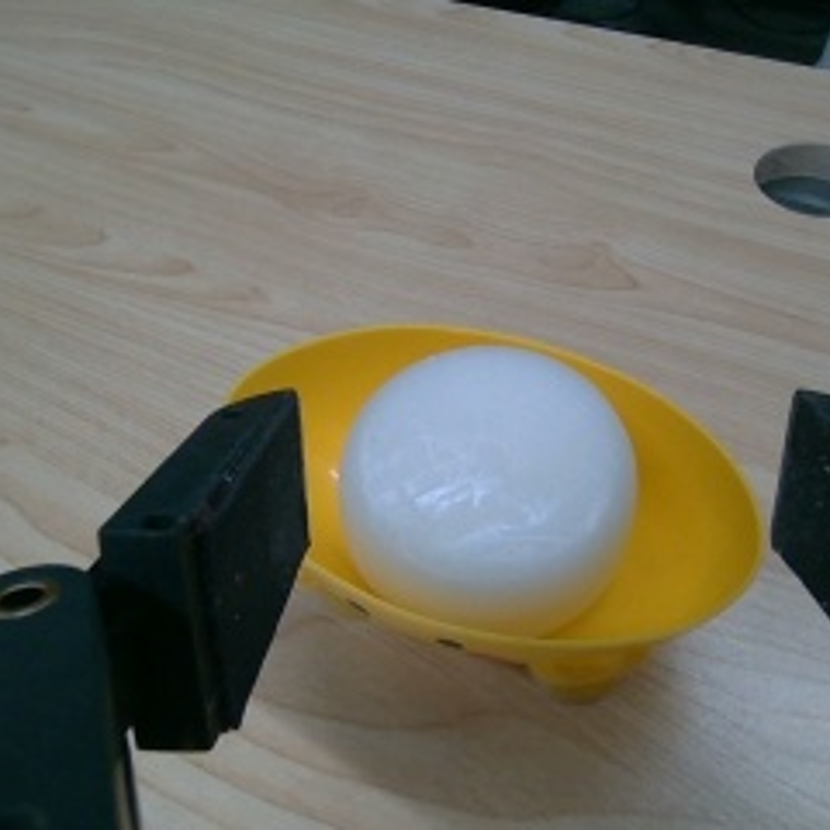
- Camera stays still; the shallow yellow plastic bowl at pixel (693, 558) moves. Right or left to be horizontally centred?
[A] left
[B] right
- [A] left
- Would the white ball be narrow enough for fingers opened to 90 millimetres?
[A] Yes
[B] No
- [A] Yes
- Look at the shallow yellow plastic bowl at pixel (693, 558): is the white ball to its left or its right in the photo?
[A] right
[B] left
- [B] left
